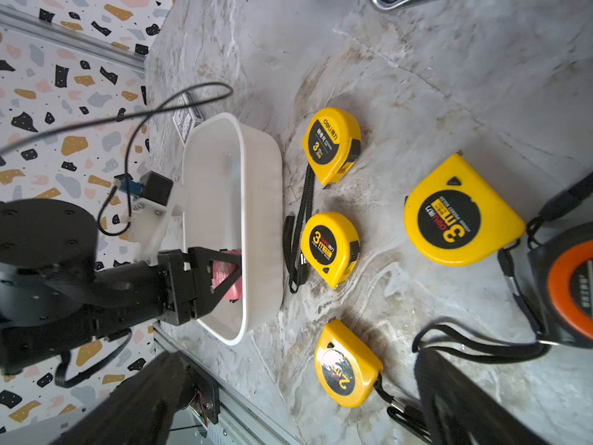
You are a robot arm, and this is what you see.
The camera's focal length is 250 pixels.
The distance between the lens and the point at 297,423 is 30.7 cm.
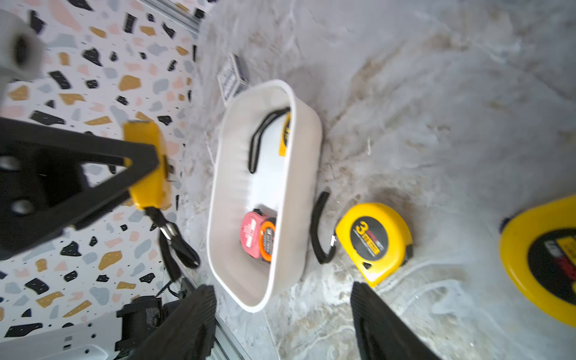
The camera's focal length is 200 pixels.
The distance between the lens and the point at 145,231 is 66.9 cm.
